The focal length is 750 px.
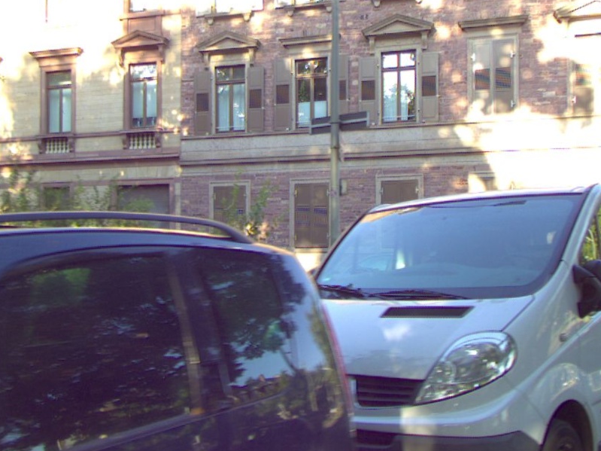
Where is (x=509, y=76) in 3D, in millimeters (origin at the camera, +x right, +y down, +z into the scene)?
(6325, -4394, 23987)

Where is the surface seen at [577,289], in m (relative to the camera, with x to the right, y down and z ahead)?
(1.49, 0.34, 4.27)

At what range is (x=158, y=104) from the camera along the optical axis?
25.7 meters

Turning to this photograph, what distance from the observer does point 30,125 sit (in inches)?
1054

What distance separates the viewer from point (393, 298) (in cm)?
444

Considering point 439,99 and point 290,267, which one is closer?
point 290,267

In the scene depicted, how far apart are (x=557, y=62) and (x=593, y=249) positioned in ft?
64.7

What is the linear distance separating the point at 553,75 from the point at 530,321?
2079cm

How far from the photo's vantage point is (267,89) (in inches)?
984

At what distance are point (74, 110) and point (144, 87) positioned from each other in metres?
2.76

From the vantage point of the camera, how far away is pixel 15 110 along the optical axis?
26950 millimetres

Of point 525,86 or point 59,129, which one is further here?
point 59,129

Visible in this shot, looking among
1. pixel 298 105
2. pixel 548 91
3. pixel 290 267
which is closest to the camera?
pixel 290 267

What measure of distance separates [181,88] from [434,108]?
8474 millimetres

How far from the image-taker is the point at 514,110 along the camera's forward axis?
23.3m

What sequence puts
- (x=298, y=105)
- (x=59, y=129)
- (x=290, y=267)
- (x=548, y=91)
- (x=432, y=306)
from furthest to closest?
(x=59, y=129)
(x=298, y=105)
(x=548, y=91)
(x=432, y=306)
(x=290, y=267)

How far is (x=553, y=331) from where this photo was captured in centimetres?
403

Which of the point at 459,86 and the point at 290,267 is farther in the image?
the point at 459,86

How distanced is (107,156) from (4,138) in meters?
4.41

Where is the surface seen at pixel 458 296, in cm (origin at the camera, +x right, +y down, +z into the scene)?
(85, 38, 422)

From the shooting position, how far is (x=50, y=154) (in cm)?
2641

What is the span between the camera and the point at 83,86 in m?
26.4

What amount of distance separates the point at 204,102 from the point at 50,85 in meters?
6.21
